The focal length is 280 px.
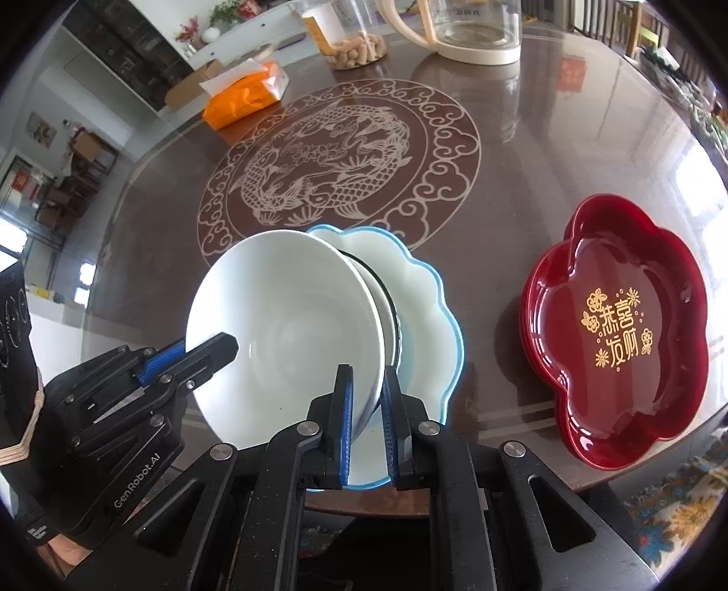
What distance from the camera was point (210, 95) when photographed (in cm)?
35.2

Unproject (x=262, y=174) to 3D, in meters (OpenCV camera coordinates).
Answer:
(-0.122, -0.158, 0.312)

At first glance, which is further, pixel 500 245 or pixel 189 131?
pixel 189 131

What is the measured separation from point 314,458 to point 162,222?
471 millimetres

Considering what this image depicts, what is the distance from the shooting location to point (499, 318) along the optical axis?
18.9 centimetres

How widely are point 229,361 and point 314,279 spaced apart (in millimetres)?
68

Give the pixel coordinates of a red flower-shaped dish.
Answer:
(628,328)

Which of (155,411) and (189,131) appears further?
(189,131)

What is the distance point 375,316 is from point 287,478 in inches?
2.76

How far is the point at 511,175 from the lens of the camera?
0.215 meters

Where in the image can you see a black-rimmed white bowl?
(389, 305)

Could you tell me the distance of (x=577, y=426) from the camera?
0.424ft

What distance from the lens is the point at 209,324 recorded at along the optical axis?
0.144m

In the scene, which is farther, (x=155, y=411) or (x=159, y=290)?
(x=159, y=290)

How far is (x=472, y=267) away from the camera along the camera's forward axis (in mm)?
206

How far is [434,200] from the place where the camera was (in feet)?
0.760

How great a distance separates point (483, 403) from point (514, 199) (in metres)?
0.172

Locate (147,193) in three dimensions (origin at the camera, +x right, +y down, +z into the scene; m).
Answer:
(-0.451, -0.227, 0.438)

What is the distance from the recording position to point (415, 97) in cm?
27.9

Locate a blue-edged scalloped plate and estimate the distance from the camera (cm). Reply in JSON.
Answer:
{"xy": [432, 309], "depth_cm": 16.0}
